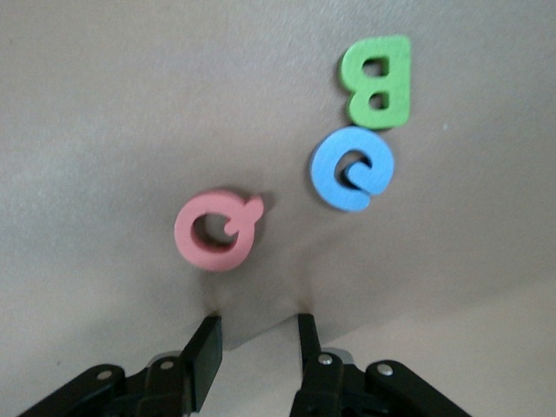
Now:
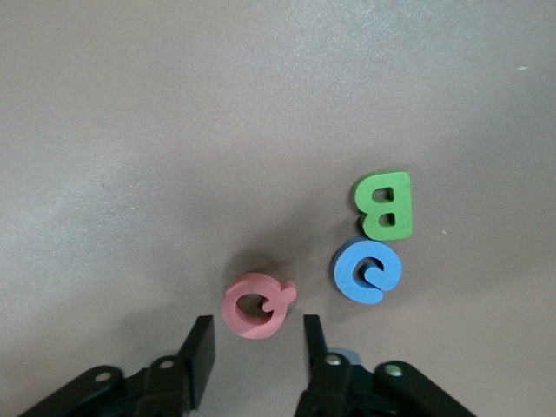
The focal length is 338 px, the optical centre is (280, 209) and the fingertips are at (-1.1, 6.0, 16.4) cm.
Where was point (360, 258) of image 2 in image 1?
[343, 150]
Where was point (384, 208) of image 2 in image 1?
[376, 84]
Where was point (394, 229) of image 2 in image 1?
[388, 114]
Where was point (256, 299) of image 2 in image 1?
[218, 223]
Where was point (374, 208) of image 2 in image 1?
[364, 85]
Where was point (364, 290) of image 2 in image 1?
[347, 193]
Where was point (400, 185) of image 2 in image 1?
[397, 54]
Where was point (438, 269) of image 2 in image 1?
[436, 173]
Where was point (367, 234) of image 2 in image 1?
[354, 118]
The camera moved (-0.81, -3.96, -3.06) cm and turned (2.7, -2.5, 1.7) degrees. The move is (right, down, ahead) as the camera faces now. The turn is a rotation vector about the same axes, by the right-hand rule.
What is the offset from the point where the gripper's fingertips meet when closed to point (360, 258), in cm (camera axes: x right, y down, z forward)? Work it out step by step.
In image 1: (343, 150)
Lens distortion: small
With the camera's turn undone = (343, 150) rotated by (-2.7, 2.5, -1.7) degrees = (356, 164)
Disparity in y = 164 - 258 = -94 px
Pixels from centre = 164 - 209 = -45 px
Depth = (focal length * move down - pixels from centre * move ahead) / disparity = (338 * (-3.96) - (-45) * (-3.06)) / (-94) = (-1338.48 - 137.7) / (-94) = -1476.18 / (-94) = 15.7 cm
Right of the camera = (x - centre x) * depth / focal length = (360 - 280) * 15.7 / 338 = 3.7 cm
Down from the camera = (y - centre y) * depth / focal length = (258 - 209) * 15.7 / 338 = 2.3 cm
Offset = (right, down, depth) - fingertips = (3.7, 2.3, 15.7) - (-1.1, 6.0, 16.4) = (4.8, -3.7, -0.7) cm
Between the fingers? no
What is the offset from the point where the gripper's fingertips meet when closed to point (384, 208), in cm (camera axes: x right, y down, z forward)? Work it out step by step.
In image 1: (376, 84)
Lens distortion: small
With the camera's turn undone = (376, 84) rotated by (-2.7, 2.5, -1.7) degrees = (387, 97)
Disparity in y = 97 - 208 = -111 px
Pixels from centre = 97 - 209 = -112 px
Depth = (focal length * move down - pixels from centre * move ahead) / disparity = (338 * (-3.96) - (-112) * (-3.06)) / (-111) = (-1338.48 - 342.72) / (-111) = -1681.2 / (-111) = 15.1 cm
Right of the camera = (x - centre x) * depth / focal length = (384 - 280) * 15.1 / 338 = 4.6 cm
Down from the camera = (y - centre y) * depth / focal length = (208 - 209) * 15.1 / 338 = 0.0 cm
Offset = (right, down, depth) - fingertips = (4.6, 0.0, 15.1) - (-1.1, 6.0, 16.4) = (5.7, -6.0, -1.3) cm
Between the fingers? no
